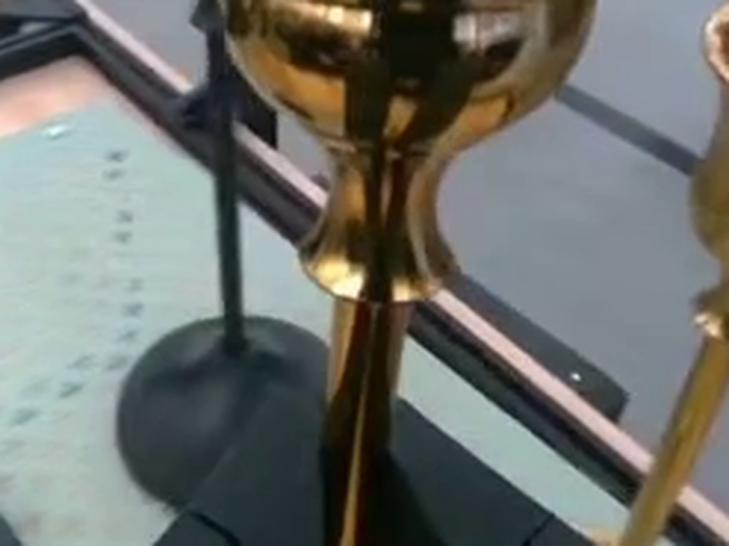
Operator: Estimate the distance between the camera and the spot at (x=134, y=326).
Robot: 29 centimeters
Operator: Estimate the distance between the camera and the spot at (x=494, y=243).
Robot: 180 centimeters
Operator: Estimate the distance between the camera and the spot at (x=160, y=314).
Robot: 30 centimeters
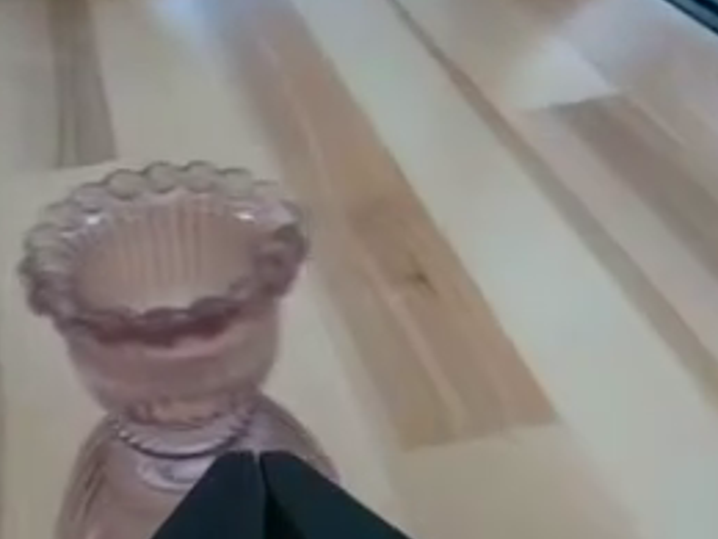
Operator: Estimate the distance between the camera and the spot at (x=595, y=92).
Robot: 34 centimeters
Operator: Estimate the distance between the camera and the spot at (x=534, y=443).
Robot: 21 centimeters
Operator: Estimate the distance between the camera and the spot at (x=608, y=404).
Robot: 22 centimeters
